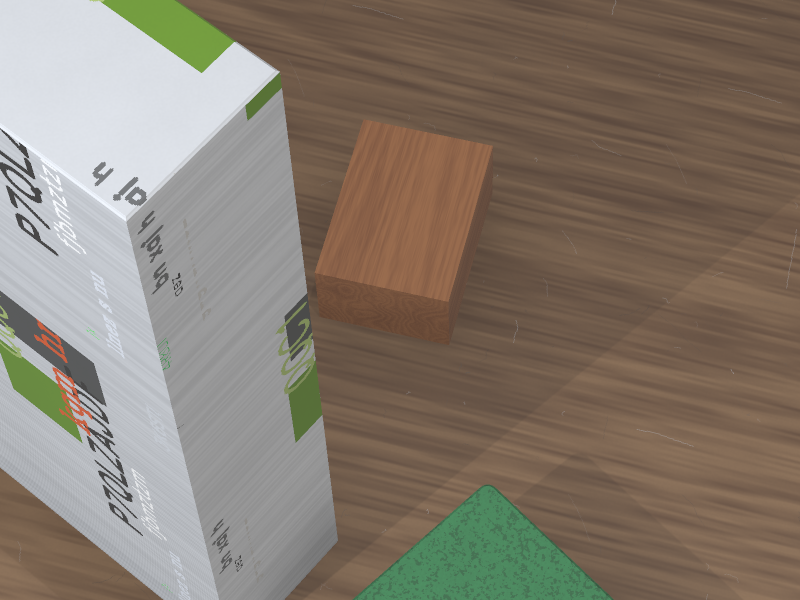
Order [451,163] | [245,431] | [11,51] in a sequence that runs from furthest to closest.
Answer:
[451,163]
[245,431]
[11,51]

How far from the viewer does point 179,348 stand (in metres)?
0.647

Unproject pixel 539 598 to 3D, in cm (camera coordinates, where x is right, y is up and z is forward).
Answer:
(4.7, -10.0, 80.6)

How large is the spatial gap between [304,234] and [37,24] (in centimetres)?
31.9

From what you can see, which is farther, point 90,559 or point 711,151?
point 711,151

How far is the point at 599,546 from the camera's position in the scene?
0.853 meters

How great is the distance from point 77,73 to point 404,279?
0.939ft

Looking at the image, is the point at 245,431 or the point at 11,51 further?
the point at 245,431

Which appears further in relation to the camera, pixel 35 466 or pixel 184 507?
pixel 35 466

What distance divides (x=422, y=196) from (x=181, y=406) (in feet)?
0.771

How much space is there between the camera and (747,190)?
0.922m

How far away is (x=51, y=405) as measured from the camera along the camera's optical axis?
75.6 centimetres

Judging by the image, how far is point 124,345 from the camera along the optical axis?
0.654m

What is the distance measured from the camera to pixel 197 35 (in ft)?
1.980

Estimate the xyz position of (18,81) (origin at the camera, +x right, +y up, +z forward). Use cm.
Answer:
(-9.4, 5.4, 59.8)

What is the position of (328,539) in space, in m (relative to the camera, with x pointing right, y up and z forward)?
(-0.025, -0.084, 0.846)

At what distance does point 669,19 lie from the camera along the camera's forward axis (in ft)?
3.154

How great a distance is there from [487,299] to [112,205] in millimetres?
338

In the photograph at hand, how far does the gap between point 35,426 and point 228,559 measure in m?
0.078

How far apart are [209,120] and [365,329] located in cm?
31.3

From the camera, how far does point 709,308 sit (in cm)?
89.8

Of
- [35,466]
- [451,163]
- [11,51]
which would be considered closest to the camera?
[11,51]

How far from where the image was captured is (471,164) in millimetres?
892
